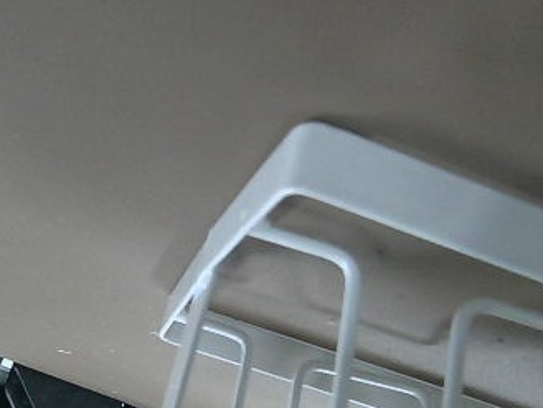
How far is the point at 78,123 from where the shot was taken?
16.0 cm

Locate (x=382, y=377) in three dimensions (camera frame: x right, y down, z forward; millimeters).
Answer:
(34, 53, 236)

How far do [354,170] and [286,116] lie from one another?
16 millimetres

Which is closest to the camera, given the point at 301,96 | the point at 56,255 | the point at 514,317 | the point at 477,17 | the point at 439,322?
the point at 477,17

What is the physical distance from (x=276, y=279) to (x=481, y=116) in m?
0.09

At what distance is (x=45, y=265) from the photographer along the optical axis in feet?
0.82

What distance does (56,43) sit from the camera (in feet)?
0.45

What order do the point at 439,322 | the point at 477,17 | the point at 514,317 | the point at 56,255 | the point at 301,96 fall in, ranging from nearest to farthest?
the point at 477,17
the point at 301,96
the point at 514,317
the point at 439,322
the point at 56,255

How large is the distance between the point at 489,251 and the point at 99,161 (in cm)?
8.6

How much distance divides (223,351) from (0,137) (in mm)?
109

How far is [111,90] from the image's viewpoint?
0.15 meters

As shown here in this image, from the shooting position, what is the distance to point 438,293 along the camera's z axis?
7.56 inches

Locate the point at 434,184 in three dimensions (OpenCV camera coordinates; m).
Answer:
(0.029, -0.003, 0.140)

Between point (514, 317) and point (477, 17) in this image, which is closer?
point (477, 17)

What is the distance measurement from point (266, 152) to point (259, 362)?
11.6 cm

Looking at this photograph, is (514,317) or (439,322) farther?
(439,322)

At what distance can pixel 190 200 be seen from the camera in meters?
0.18

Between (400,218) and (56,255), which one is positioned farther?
(56,255)

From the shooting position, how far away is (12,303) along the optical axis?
307 mm

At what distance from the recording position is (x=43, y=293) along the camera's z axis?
0.28m

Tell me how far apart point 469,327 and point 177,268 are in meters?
0.08

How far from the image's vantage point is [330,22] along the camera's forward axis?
0.383 feet

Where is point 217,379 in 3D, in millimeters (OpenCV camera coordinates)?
(-24, 79, 341)
